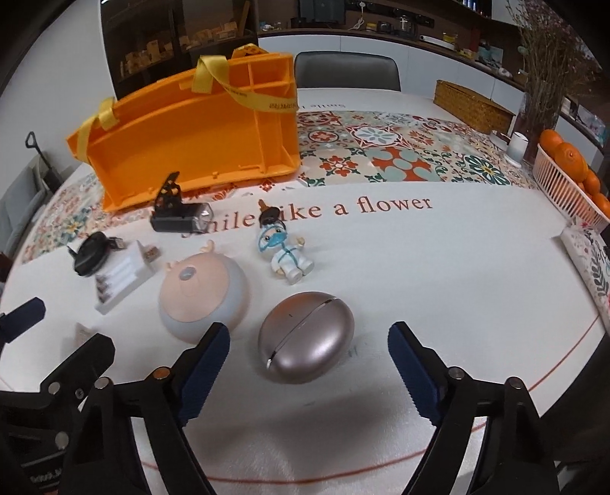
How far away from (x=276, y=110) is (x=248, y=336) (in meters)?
0.206

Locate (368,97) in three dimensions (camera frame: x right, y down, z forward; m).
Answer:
(0.172, -0.474, 0.537)

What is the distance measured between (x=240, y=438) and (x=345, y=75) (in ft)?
2.998

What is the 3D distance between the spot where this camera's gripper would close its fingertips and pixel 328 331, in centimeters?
1.0

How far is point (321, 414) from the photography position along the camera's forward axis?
0.405 ft

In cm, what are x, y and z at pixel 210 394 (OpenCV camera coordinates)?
(-6.6, 8.9, 13.0)

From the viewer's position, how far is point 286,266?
17.4 cm

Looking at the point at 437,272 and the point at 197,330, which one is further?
the point at 437,272

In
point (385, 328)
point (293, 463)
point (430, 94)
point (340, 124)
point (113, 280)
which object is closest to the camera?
point (293, 463)

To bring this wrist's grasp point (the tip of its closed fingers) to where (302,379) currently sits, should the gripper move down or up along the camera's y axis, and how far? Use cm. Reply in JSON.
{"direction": "down", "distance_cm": 3.1}

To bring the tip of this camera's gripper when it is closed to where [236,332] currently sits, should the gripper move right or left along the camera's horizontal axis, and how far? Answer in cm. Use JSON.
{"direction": "left", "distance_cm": 5.3}

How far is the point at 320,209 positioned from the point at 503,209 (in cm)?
25.9

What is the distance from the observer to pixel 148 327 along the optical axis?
15.8cm

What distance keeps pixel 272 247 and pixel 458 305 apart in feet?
0.519

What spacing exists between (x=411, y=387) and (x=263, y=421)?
3.72 inches

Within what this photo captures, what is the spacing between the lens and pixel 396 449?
0.105m

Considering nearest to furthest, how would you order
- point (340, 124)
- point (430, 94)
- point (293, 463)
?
point (293, 463) → point (340, 124) → point (430, 94)

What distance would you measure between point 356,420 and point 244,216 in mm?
205

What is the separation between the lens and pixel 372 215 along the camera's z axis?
0.739 ft

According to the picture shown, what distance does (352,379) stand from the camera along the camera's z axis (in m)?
0.137

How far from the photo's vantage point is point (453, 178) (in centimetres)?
27.4

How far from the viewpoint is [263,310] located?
0.552 feet

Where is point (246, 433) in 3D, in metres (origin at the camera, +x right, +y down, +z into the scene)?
(-0.039, 0.107, 0.115)

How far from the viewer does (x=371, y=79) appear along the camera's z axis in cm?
61.4

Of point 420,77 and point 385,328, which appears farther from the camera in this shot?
point 420,77

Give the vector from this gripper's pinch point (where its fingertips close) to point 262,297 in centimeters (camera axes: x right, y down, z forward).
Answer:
(-3.6, -1.0, 4.6)

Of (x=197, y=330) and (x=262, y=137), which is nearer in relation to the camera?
(x=197, y=330)
